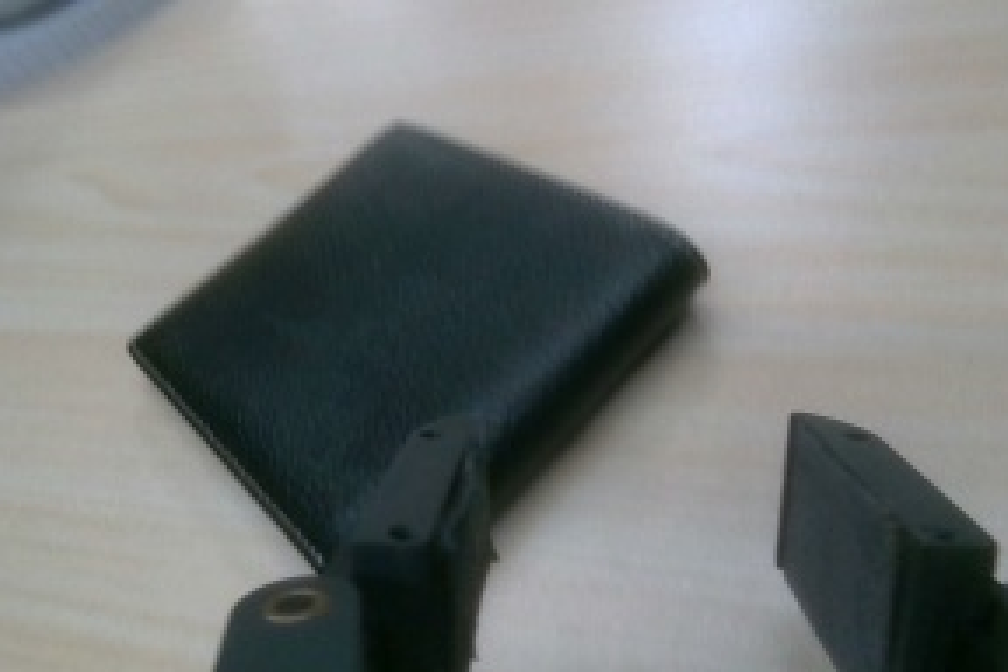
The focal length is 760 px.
<question>Would you mind estimating how wide the wallet at pixel [456, 288] is? A rough figure will do.</question>
<answer>10 centimetres</answer>
<question>What depth does the camera see the wallet at pixel [456, 288] at? A rough figure will do.</question>
<answer>17 centimetres</answer>
